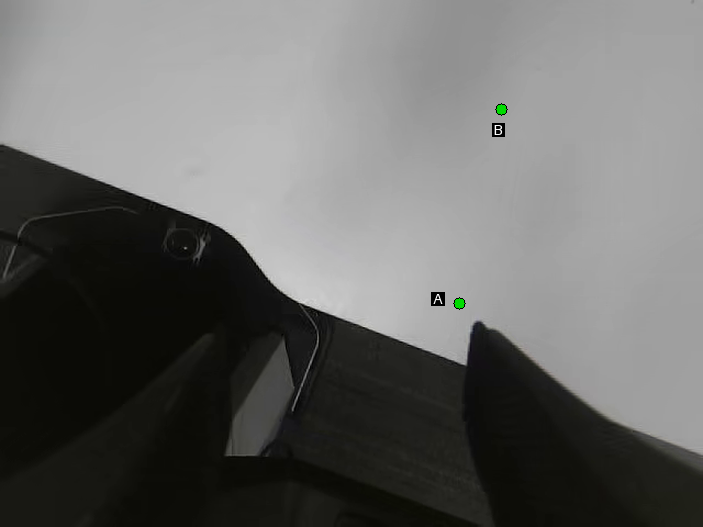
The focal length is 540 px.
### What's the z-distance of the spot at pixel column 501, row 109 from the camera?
29.2 centimeters

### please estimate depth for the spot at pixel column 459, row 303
29.8 centimeters

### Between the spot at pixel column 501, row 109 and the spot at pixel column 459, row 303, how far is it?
10.8 centimeters

